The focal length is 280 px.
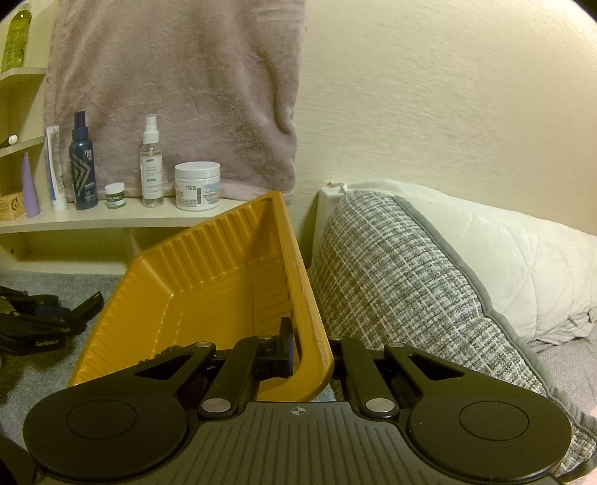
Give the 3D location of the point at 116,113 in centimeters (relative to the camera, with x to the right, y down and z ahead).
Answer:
(-26.1, -20.5, 29.4)

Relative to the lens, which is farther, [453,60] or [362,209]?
[453,60]

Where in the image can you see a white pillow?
[522,254]

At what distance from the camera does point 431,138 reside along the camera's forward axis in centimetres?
43.8

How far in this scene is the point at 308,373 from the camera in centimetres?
9.2

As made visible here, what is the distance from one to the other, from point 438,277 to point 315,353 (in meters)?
0.154

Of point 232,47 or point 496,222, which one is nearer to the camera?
point 232,47

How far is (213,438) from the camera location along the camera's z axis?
0.042m

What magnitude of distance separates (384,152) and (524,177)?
0.432 metres

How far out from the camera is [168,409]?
48 millimetres

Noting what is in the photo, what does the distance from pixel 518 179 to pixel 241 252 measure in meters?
0.667

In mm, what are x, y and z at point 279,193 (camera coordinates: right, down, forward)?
(-21, -66, 282)

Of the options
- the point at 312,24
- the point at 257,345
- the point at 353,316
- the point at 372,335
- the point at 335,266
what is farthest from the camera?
the point at 312,24

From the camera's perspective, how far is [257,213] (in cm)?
30.9

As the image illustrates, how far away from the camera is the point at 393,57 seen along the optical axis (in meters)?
0.355

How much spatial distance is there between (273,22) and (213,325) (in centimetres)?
38.0

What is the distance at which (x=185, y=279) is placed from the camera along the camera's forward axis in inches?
12.63

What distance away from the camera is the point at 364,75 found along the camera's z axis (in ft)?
1.208

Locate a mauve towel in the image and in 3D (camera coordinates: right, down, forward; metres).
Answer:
[175, 85], at (-0.167, -0.231, 0.297)

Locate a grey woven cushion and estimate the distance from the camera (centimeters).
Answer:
(402, 283), 21.6 centimeters
